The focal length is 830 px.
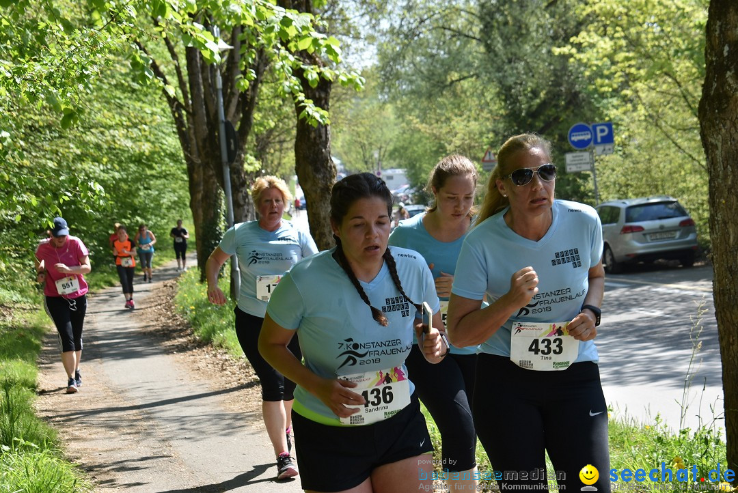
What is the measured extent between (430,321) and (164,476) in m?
3.97

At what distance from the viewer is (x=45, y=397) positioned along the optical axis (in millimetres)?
9773

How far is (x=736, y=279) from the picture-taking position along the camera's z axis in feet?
13.4

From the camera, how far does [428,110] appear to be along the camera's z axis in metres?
33.8

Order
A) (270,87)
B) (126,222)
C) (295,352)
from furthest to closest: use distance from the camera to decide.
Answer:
(126,222), (270,87), (295,352)

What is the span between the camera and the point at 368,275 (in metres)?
3.32

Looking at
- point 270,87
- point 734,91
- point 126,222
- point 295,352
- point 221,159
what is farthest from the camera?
point 126,222

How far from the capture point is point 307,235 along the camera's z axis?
21.4 feet

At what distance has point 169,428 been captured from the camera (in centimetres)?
793

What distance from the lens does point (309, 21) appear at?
776 centimetres

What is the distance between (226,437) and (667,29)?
1734 centimetres

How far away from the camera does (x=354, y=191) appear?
3.25 meters

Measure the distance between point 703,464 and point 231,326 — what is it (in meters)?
9.26

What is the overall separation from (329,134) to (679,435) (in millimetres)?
5259

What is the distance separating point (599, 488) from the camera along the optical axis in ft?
10.4

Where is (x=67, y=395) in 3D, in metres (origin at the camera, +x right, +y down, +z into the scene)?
(-3.59, 1.78, 9.91)

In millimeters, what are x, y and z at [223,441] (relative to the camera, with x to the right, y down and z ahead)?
(-1273, 1710, 7273)

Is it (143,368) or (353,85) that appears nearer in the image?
(353,85)

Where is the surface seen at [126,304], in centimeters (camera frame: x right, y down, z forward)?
(-591, 142, 2019)

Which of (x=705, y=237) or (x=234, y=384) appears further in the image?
(x=705, y=237)

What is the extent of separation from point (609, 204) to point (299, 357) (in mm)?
15263

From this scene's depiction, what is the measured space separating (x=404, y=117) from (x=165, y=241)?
13648 mm

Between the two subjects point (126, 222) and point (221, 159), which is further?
point (126, 222)
